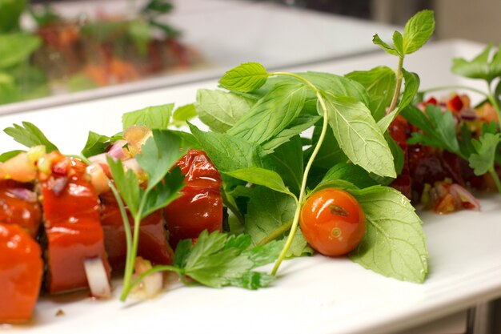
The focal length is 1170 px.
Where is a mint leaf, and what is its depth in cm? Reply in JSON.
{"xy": [391, 235], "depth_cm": 47.6}
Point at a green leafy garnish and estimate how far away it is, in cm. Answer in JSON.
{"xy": [30, 136], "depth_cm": 48.2}
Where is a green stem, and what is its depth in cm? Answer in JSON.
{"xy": [306, 170], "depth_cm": 47.8}
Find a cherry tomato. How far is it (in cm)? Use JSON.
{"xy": [332, 222], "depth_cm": 47.2}
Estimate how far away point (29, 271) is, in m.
0.428
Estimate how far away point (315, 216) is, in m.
0.475
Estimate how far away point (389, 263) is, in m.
0.469
